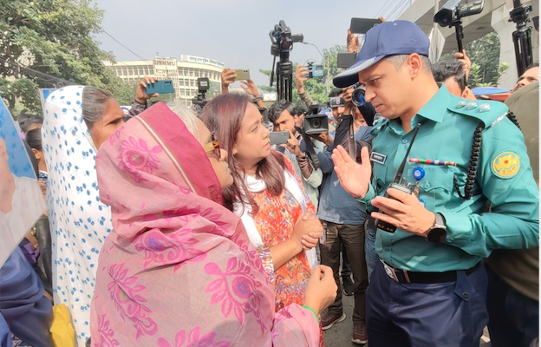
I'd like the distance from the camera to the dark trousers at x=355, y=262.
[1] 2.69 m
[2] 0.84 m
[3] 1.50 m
1
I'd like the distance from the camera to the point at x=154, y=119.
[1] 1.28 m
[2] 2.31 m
1
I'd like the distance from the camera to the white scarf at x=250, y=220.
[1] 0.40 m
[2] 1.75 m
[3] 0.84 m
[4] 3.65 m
2
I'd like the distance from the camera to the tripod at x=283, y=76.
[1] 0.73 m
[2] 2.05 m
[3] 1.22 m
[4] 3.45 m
4
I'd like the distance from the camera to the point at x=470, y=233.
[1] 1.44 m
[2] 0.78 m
1
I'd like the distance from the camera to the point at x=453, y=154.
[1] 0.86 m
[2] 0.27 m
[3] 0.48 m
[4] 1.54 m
4
